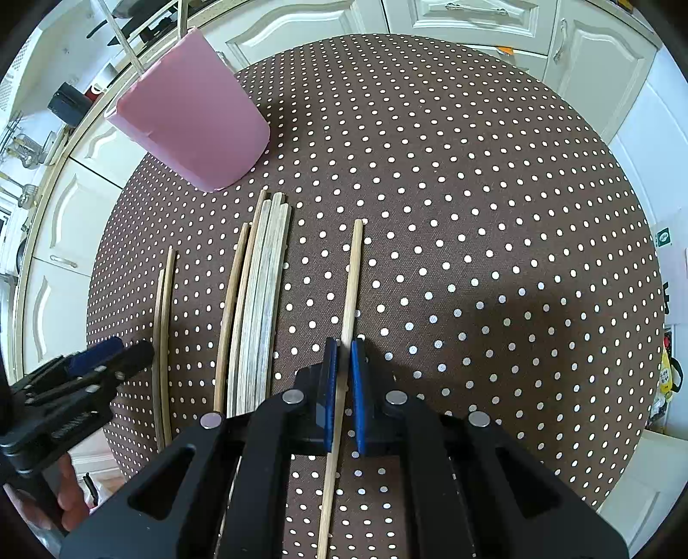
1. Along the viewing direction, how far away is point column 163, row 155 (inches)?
~5.1 in
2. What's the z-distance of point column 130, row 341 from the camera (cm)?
~17.4 cm
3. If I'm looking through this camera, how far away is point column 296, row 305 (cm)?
~13.8 cm
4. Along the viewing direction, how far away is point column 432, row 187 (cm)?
~13.3 cm
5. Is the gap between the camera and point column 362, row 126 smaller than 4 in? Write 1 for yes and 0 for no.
0
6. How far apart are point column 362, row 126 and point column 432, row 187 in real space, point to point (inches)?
~2.7 in
